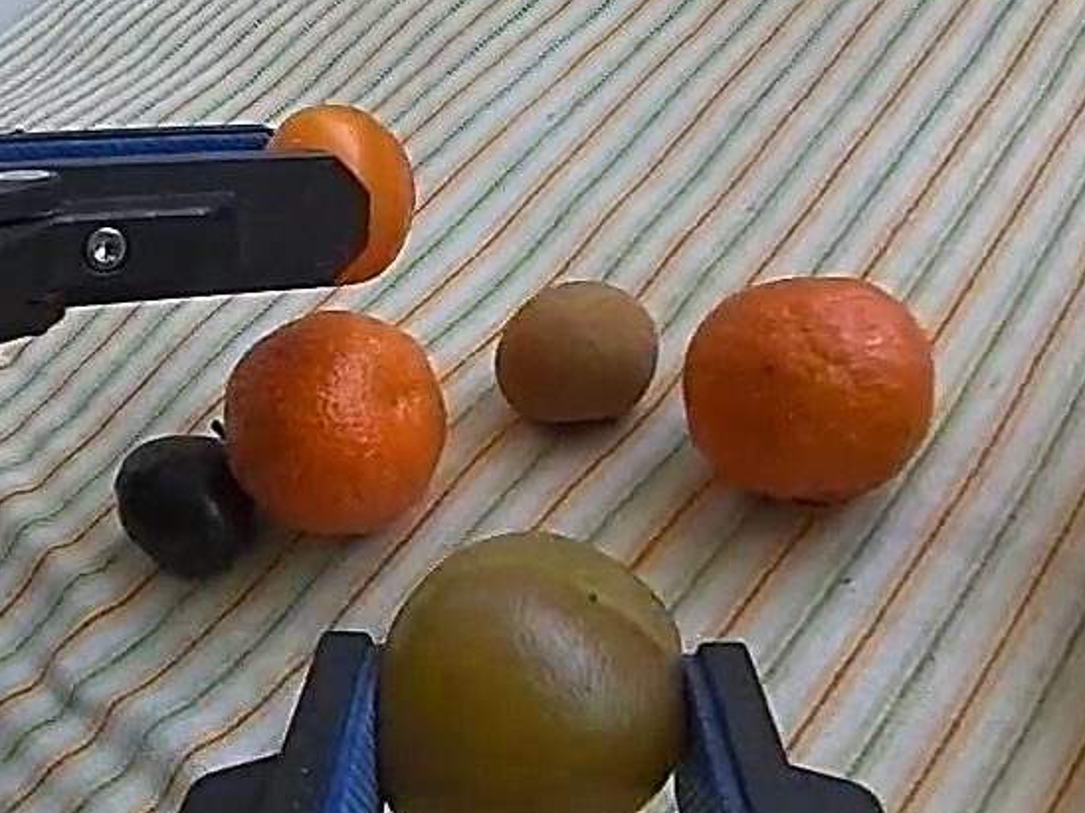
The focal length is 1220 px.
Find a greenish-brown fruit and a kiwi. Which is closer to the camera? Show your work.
Greenish-brown fruit: pixel (533, 693), depth ≈ 10.5 cm
Kiwi: pixel (579, 353), depth ≈ 20.2 cm
Comparison: 10.5 < 20.2
Closer to the camera: greenish-brown fruit
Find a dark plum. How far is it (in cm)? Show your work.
Position in the image: (183, 505)
Edges: (151, 439), (217, 576)
Size in pixels = sqrt((217 - 151)^2 + (576 - 439)^2) = 152 px
Physical size ≈ 2.6 cm
Distance = focal length * physical size / size in pixels = 1220 * 2.6 / 152 = 20.9 cm
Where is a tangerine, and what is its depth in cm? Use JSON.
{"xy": [335, 422], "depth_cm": 18.7}
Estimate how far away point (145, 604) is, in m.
0.204
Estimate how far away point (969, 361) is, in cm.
20.3
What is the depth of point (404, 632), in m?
0.113
